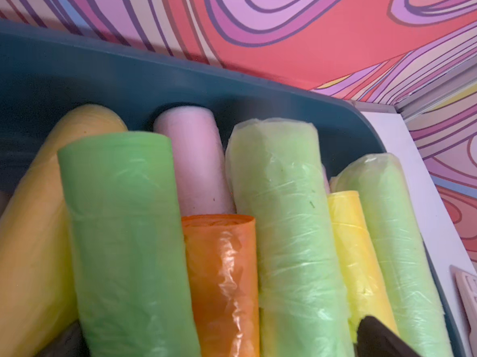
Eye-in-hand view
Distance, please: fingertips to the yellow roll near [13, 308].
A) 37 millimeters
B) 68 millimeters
B
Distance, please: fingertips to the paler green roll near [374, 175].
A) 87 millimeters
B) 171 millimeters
B
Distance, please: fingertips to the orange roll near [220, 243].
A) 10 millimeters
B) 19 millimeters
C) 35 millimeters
C
